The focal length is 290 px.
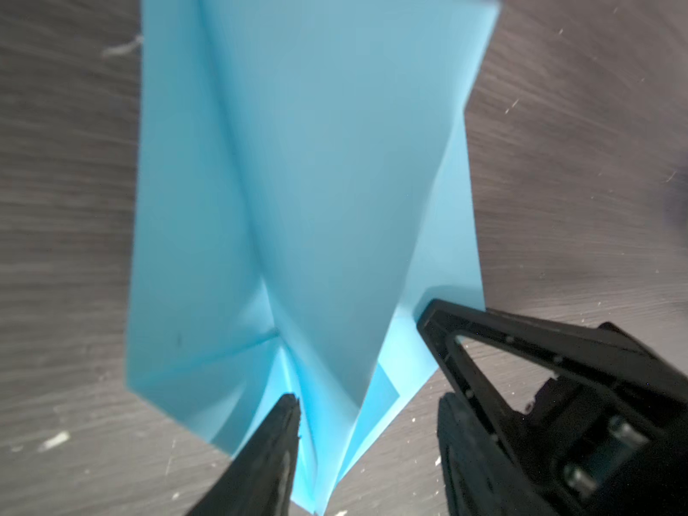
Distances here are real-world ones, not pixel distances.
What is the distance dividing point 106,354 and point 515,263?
18.9 cm

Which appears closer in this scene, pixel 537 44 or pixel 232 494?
pixel 232 494

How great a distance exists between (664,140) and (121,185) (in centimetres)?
32.5

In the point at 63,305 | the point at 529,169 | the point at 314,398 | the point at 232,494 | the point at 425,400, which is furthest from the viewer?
the point at 425,400

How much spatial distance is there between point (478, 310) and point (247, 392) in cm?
9.5

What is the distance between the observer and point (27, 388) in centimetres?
9.2

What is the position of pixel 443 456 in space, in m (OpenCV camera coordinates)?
(0.031, 0.058, 0.090)

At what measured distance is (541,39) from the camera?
0.124m

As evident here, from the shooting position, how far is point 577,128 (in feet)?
0.496

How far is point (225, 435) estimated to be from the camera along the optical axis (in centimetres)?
11.6

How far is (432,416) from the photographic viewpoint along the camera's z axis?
0.174m

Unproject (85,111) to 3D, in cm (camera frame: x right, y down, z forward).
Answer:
(-6.6, -3.5, 7.8)

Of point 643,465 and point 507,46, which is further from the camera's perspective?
point 507,46

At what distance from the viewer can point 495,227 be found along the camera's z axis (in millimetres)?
148

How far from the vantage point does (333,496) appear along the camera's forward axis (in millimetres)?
159

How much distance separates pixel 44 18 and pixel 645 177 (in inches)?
12.58

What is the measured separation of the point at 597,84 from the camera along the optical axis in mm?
148
